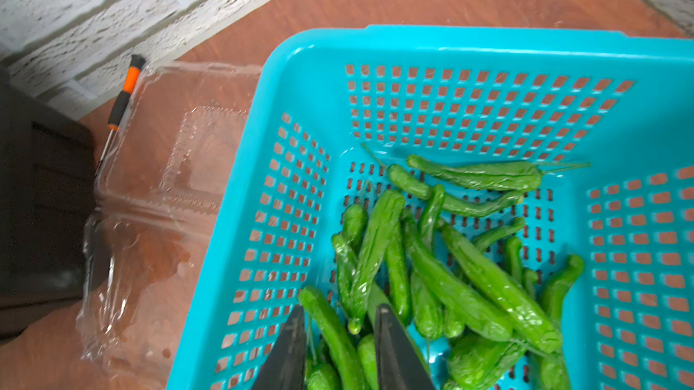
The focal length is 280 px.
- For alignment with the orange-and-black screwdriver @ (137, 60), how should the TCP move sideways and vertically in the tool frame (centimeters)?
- 26.9 cm to the left / 4.7 cm up
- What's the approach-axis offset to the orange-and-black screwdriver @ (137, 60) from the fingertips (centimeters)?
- about 30.2 cm
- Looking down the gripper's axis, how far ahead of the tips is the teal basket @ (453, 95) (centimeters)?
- about 11.8 cm
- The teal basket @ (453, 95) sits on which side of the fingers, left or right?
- right
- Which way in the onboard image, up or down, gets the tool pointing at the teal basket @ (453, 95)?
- up
